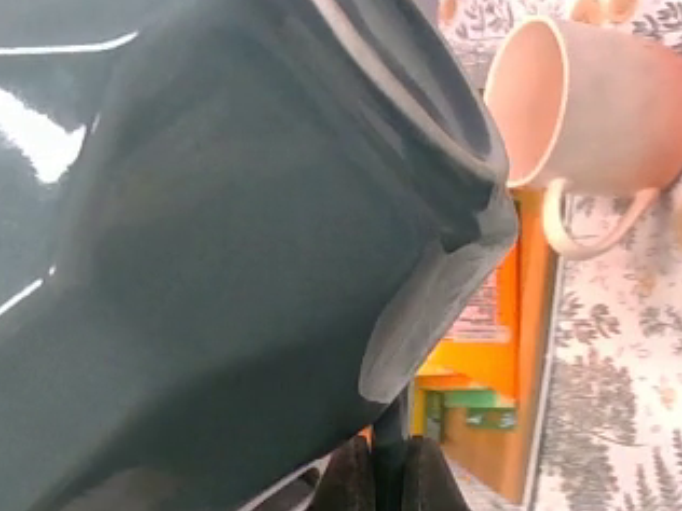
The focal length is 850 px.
A grasp on the pink mug located at 596,113 requires a jaw opening of about 4.6 inches.
The pink mug located at 596,113 appears at a camera distance of 16.1 inches.
